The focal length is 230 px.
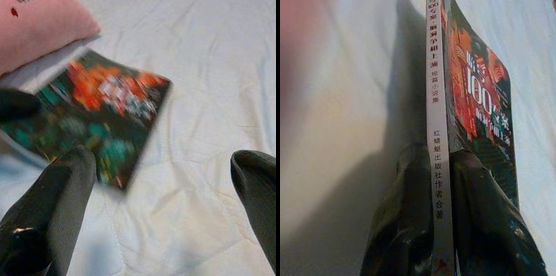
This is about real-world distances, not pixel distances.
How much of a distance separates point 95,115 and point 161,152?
9.0 cm

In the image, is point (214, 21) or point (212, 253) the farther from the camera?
point (214, 21)

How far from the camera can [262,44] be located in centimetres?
48.6

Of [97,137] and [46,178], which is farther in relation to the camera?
[97,137]

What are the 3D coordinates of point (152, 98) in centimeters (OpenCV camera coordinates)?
(2.0, -5.4, 31.9)

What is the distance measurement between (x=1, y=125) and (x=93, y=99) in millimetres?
107

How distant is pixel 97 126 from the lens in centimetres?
26.9

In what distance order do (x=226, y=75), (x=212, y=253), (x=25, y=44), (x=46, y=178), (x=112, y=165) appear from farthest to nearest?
(x=226, y=75), (x=25, y=44), (x=112, y=165), (x=212, y=253), (x=46, y=178)

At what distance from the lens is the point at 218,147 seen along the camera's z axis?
0.284 m

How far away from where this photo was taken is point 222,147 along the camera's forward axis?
0.284 metres

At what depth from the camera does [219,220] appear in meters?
0.221

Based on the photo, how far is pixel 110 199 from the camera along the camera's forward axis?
0.233 meters

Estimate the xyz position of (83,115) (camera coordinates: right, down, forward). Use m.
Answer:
(-0.064, -0.026, 0.275)

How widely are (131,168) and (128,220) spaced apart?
0.053 meters

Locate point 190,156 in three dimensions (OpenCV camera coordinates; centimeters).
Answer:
(6.3, 2.3, 27.3)

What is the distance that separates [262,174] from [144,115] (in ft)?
0.742

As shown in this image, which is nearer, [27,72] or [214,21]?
[27,72]

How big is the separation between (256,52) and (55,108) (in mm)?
413

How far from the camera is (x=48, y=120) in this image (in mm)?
261

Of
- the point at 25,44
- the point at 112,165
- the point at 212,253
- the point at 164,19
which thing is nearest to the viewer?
the point at 212,253

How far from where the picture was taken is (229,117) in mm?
322

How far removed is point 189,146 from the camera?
0.284m

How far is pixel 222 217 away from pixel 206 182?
0.131 ft
